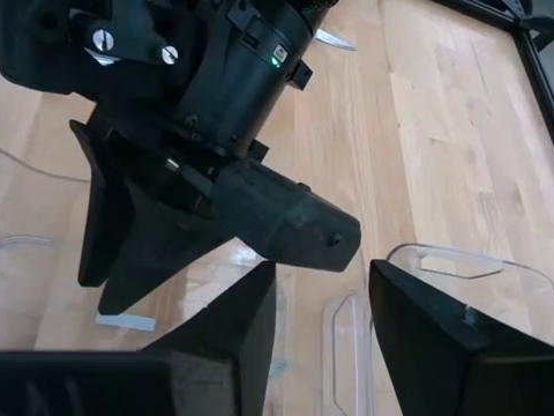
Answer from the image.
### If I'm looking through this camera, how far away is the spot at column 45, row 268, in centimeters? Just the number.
27.1

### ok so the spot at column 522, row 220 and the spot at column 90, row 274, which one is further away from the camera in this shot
spot at column 522, row 220

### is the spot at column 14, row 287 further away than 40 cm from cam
no

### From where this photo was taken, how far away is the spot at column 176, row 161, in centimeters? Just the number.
15.2

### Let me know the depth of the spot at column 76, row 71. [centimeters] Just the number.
11.7

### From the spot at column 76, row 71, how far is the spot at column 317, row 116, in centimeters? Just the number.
33.4

